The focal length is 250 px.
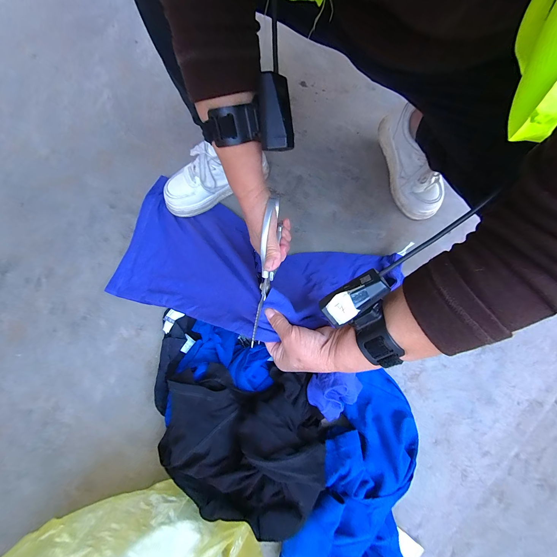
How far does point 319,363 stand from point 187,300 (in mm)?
281

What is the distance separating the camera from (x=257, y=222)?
11.86 inches

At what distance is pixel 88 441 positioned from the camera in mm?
421

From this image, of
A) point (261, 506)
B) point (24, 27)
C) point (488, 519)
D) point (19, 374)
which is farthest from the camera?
point (24, 27)

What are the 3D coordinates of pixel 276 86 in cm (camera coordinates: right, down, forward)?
(-0.2, -19.2, 24.5)

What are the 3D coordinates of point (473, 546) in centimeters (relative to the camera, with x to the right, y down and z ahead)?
(31.9, 43.9, 40.1)

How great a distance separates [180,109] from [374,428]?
2.765 feet

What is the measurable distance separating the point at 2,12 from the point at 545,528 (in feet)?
5.95

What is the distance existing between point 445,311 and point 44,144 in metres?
0.91

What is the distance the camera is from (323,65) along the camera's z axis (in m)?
0.69

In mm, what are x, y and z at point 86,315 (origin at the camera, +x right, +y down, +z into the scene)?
(-383, 75, 489)

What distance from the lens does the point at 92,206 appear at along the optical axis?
561 millimetres

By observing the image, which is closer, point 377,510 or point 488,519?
point 377,510

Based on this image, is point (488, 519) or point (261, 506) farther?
point (488, 519)

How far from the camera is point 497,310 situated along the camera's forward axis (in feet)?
0.57

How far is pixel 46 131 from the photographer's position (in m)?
0.63

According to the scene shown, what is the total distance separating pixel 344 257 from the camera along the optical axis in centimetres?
51.1

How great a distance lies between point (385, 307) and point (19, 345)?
65.4cm

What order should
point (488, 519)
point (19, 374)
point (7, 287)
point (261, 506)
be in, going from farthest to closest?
point (7, 287)
point (19, 374)
point (488, 519)
point (261, 506)

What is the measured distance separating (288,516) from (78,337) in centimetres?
47.1

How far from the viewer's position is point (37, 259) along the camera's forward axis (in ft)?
1.73

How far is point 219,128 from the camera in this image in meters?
0.26
